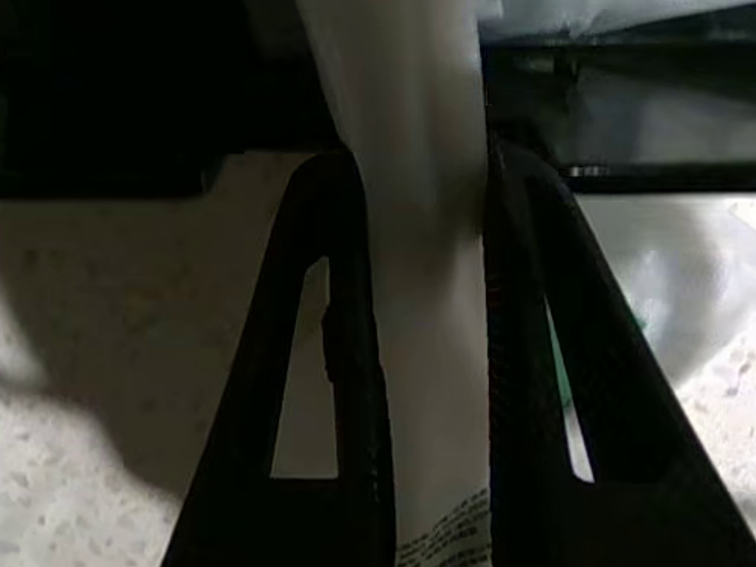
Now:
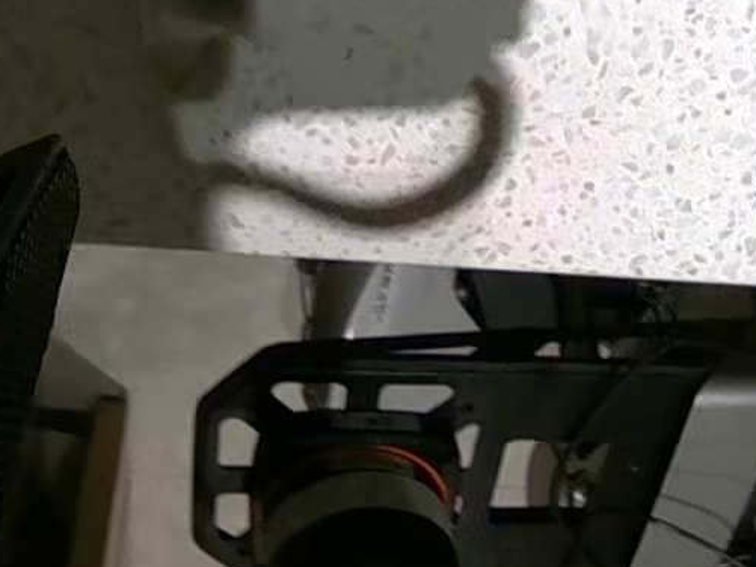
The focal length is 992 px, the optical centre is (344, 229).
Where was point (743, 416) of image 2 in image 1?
out of view
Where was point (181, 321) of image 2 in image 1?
hidden
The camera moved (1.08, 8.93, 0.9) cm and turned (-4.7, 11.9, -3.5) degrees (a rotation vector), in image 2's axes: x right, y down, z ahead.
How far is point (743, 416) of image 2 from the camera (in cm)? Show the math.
Same point in image 1: out of view, so can't triangulate
Estimated depth ≈ 47.4 cm
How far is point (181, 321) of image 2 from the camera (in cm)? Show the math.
Same point in image 1: hidden, so can't triangulate
Estimated depth ≈ 137.5 cm
